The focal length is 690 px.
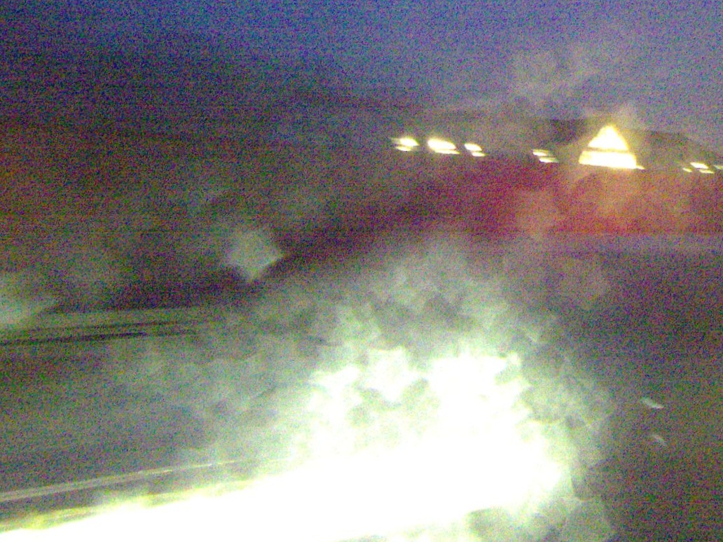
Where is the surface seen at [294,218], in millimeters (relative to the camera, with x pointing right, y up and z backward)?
(-623, 505, -6864)

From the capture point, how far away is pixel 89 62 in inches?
239

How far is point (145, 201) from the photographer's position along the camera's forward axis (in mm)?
6333

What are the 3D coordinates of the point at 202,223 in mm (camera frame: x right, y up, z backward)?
(-1412, 426, -6540)

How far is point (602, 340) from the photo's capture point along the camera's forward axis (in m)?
3.02

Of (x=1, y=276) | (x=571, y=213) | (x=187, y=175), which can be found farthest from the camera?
(x=571, y=213)

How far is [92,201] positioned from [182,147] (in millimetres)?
847

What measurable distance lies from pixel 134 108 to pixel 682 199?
22.2 feet

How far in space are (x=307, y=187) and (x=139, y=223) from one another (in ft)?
5.01

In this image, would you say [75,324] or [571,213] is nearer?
[75,324]

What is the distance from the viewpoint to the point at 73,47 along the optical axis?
19.8ft

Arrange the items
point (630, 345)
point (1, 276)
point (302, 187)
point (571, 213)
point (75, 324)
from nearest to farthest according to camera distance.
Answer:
point (630, 345)
point (75, 324)
point (1, 276)
point (302, 187)
point (571, 213)

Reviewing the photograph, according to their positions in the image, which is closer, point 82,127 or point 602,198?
point 82,127

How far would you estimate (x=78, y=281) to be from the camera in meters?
6.24

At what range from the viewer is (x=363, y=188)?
710 cm

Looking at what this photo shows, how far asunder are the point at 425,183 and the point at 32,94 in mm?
3622

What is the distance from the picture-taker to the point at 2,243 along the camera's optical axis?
235 inches

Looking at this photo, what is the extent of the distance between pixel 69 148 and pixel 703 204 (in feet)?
25.3

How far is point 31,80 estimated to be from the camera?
588 cm

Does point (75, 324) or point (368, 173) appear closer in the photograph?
point (75, 324)

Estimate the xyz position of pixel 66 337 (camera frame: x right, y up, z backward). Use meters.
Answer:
(-2.01, -0.43, -5.22)

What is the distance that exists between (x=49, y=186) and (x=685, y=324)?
16.9ft

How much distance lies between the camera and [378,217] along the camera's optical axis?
7.19 meters
